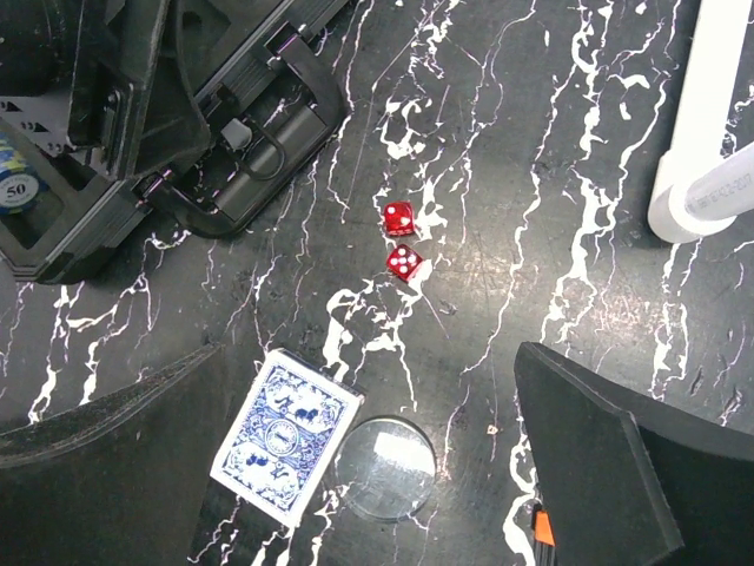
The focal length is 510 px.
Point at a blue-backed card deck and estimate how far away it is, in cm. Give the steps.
Pixel: (297, 412)
Endpoints: (250, 501), (317, 373)
Size in pixels = √((317 - 250)² + (501 - 373)²) = 144 px
Actual size ≈ 9.1 cm
Distance from the camera = focal length × actual size / size in pixels = 510 × 9.1 / 144 = 32.2 cm
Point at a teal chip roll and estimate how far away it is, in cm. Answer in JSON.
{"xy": [2, 179], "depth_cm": 31.8}
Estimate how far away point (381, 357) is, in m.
0.330
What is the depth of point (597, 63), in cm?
32.2
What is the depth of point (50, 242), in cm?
32.0
